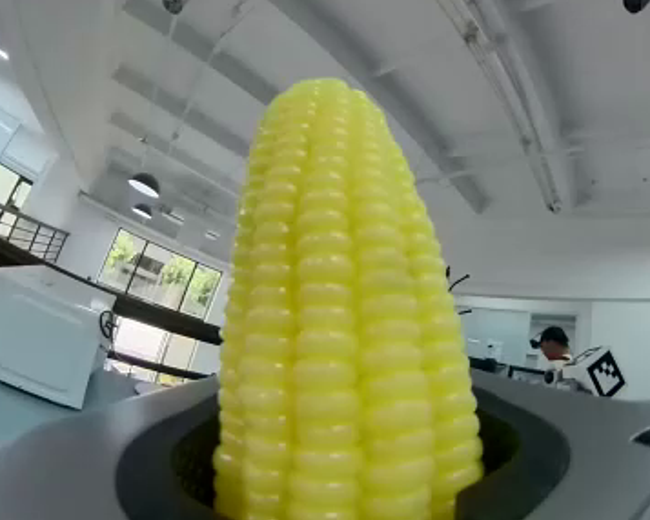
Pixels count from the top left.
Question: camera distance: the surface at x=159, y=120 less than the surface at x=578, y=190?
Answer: No.

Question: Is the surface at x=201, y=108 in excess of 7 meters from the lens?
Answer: No.

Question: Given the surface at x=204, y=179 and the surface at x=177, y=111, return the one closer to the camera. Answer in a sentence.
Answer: The surface at x=177, y=111 is closer to the camera.

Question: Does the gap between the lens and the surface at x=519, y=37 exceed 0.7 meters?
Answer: Yes.

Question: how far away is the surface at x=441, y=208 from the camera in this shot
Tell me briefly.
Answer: 4.48 meters from the camera.

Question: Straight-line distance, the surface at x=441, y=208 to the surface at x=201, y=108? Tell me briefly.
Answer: approx 4.36 meters

